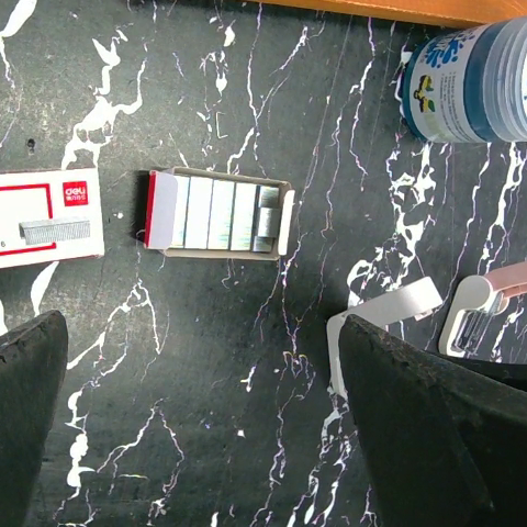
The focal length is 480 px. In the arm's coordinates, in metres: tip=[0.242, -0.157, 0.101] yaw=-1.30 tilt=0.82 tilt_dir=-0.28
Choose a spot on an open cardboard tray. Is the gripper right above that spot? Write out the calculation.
Open cardboard tray: pixel (284, 223)
Going straight down, the gripper lands at: (112, 272)
Offset right in the picture ≈ 0.087 m
Offset up in the picture ≈ 0.019 m
Picture right, in the arm's axes = (cos(yaw), sin(yaw)) = (cos(-1.30), sin(-1.30)) = (0.267, -0.964)
Picture up, in the arm's axes = (-sin(yaw), cos(yaw)) = (0.964, 0.267)
Move = offset right * picture right + offset up * picture up = 0.087 * (0.267, -0.964) + 0.019 * (0.964, 0.267) = (0.042, -0.079) m
Goal = tip + move = (0.242, -0.157) + (0.042, -0.079) = (0.284, -0.236) m
Length of the move = sqrt(0.042^2 + (-0.079)^2) = 0.089 m
Lined up (within 0.02 m)? 0.089 >= 0.02, so no
